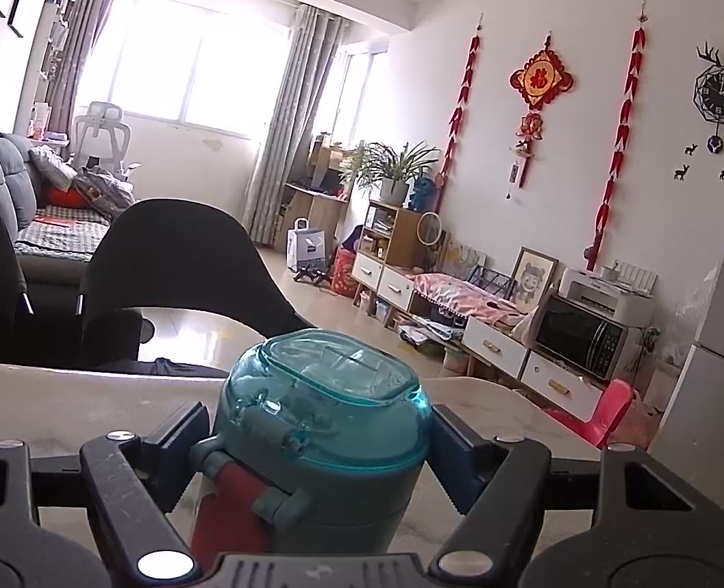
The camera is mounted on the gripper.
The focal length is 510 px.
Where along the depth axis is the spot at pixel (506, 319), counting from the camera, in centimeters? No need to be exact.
approx. 259 cm
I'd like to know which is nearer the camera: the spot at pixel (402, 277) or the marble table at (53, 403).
the marble table at (53, 403)
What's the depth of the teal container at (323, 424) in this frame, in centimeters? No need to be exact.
approx. 11 cm
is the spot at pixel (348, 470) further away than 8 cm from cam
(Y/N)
Y
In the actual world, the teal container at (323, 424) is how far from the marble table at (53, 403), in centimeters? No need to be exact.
approx. 37 cm
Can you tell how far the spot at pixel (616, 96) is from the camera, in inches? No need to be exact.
approx. 91 in
